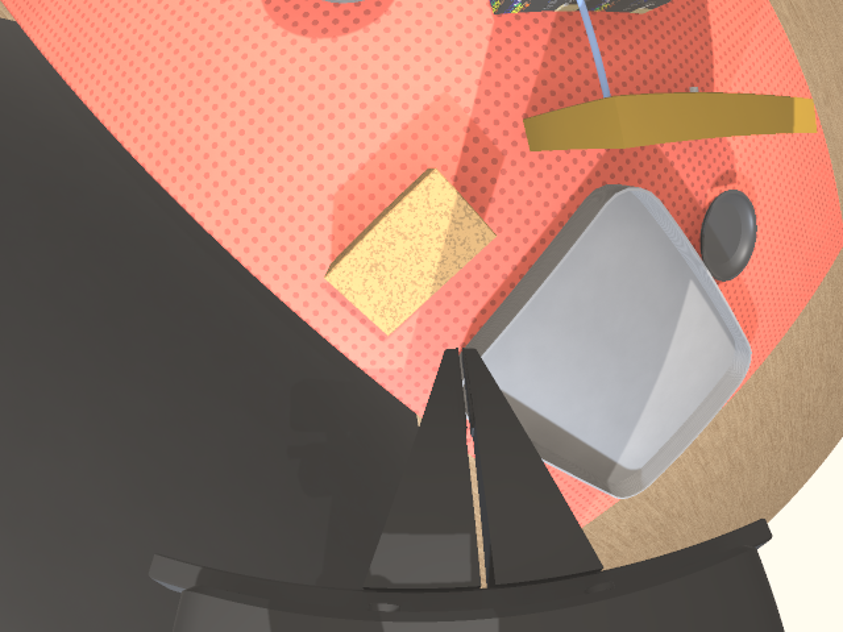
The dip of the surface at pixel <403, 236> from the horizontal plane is 0 deg.
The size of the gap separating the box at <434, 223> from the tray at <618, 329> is 5 cm.
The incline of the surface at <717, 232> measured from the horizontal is 0 deg.
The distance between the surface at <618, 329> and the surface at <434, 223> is 18 cm.
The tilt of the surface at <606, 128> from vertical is 0 deg.
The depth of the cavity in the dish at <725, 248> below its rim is 1 cm.
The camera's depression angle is 67 deg.
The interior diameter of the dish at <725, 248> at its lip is 8 cm.
